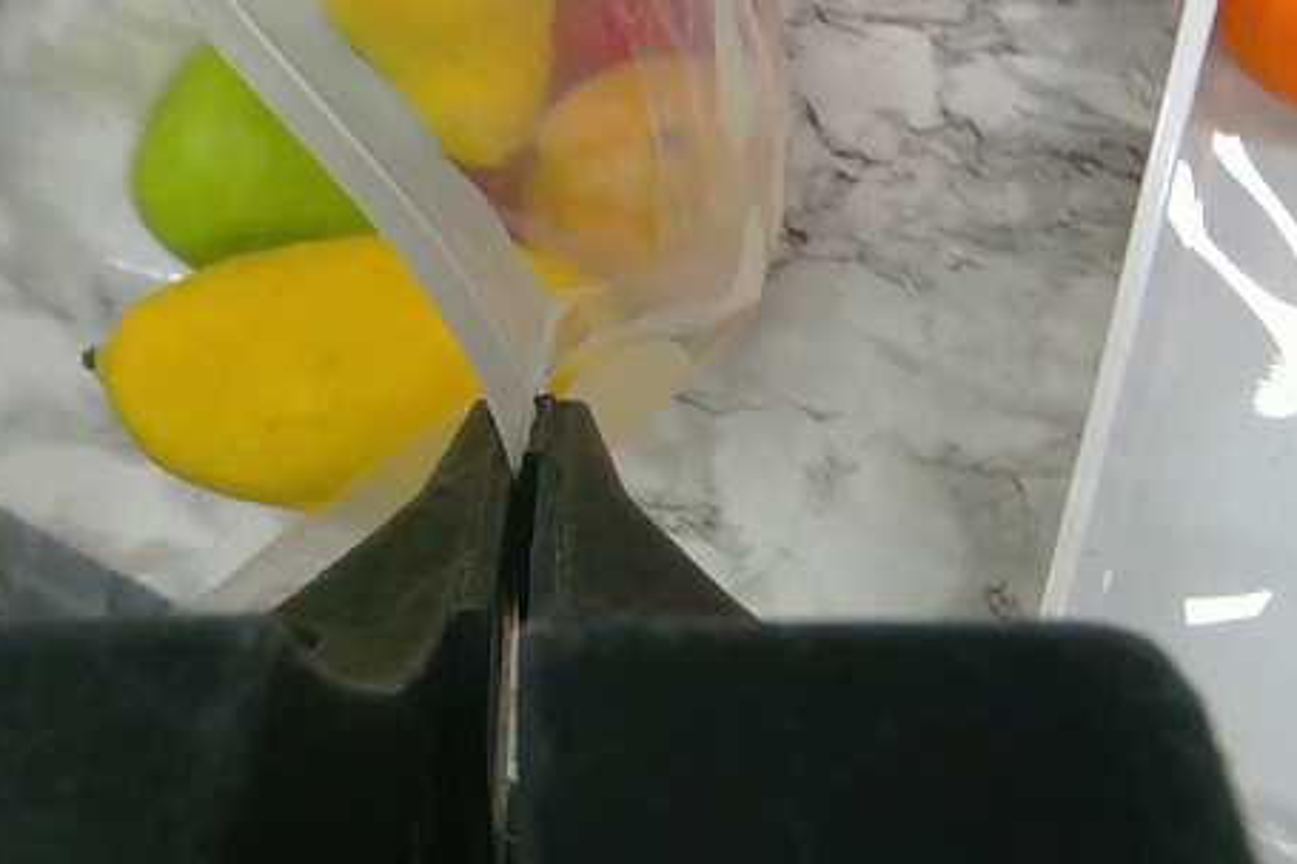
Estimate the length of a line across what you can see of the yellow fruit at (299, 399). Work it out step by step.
Physical size ≈ 5.3 cm
Edge pixels: (212, 265), (352, 480)
Apparent size = √((352 − 212)² + (480 − 265)²) = 257 px
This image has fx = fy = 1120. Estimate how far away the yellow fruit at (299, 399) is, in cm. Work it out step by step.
Depth = focal length × physical size / apparent size = 1120 × 5.3 / 257 = 23.1 cm
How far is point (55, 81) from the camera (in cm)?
43.3
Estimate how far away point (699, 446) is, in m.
0.353
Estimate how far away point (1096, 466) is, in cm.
23.6
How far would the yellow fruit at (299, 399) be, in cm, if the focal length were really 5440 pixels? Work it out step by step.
Depth = focal length × physical size / apparent size = 5440 × 5.3 / 257 = 112.2 cm
